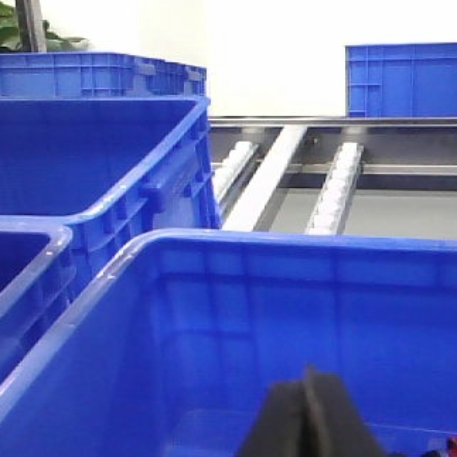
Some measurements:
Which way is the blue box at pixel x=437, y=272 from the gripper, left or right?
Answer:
Horizontally, the blue box at pixel x=437, y=272 is offset from the gripper to the right.
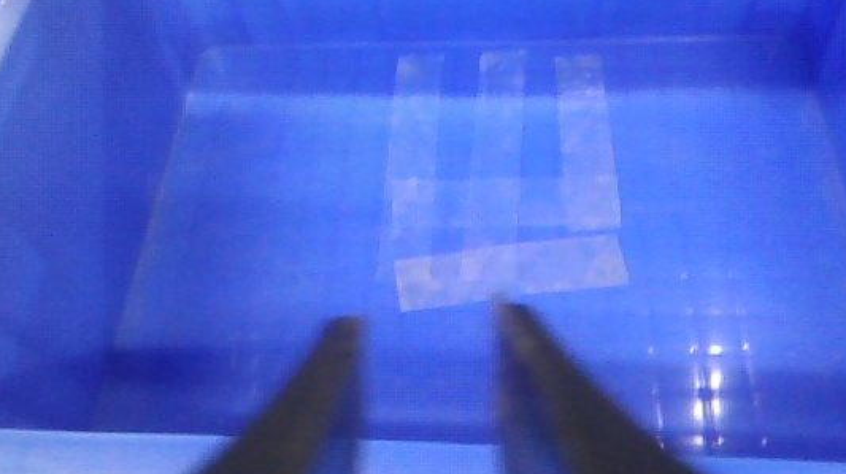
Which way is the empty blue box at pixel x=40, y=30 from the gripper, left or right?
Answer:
Horizontally, the empty blue box at pixel x=40, y=30 is offset from the gripper to the left.
